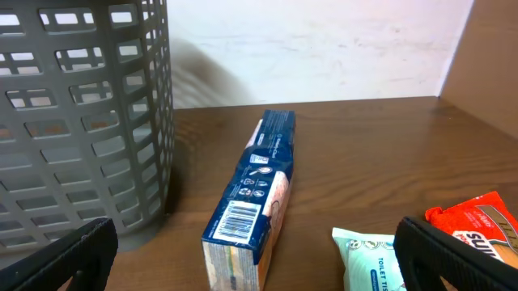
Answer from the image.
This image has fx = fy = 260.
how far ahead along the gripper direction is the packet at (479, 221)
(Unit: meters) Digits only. 0.142
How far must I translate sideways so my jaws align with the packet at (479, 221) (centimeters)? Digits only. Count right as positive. +23.0
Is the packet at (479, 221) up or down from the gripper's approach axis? down
